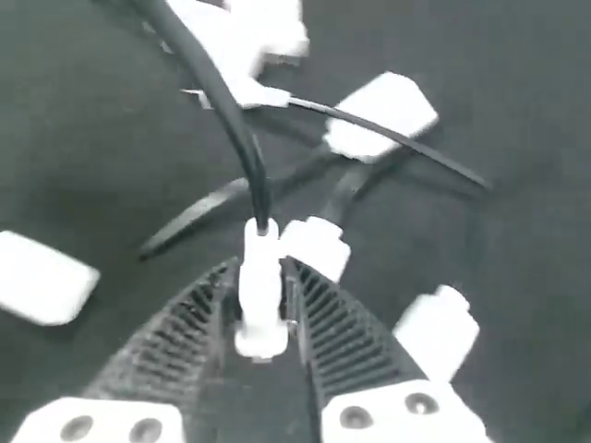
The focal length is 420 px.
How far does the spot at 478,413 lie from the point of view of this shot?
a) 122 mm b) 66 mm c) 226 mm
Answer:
c)
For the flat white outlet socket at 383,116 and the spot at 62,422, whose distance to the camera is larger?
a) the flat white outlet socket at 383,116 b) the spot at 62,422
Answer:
a)
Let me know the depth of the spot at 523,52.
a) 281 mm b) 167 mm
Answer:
a)
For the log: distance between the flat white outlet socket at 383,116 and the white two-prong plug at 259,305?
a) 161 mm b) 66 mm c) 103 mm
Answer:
a)
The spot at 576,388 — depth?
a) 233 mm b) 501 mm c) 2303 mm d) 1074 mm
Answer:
a)
